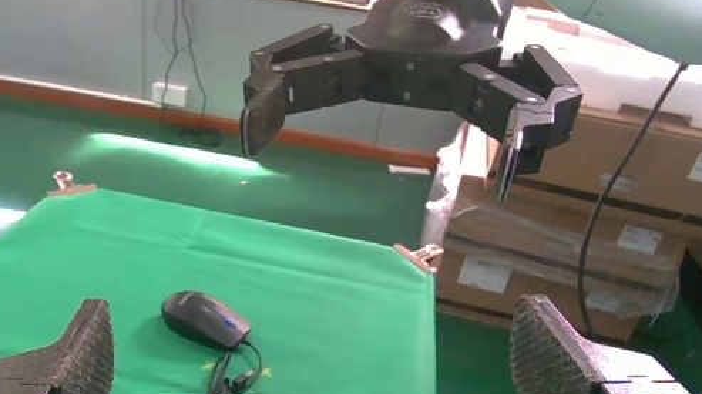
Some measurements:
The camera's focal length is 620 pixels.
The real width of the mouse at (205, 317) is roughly 5 centimetres.
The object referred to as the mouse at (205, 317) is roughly 10 centimetres long.
